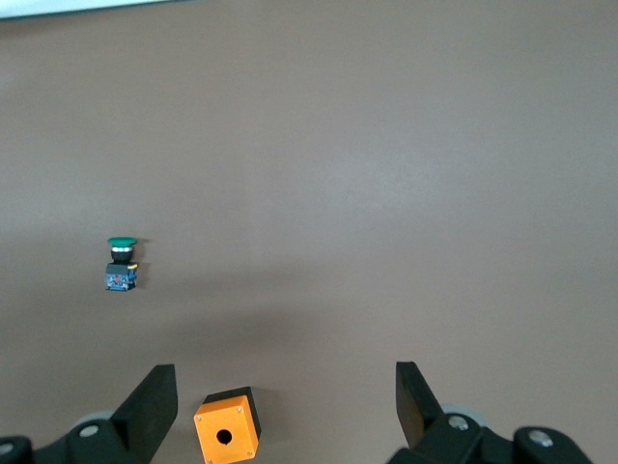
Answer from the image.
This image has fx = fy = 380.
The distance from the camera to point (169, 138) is 57.0 cm.
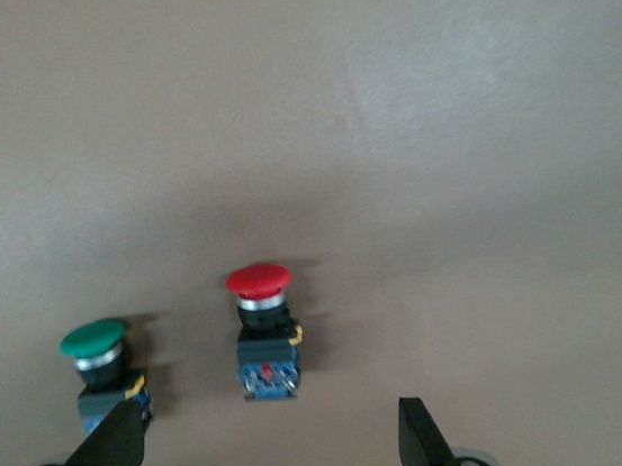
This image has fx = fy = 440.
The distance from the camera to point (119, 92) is 25.7 cm.
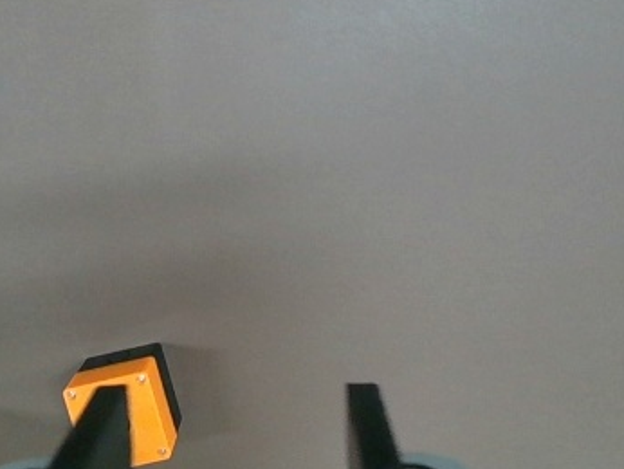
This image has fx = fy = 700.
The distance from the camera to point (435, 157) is 59.5 cm.
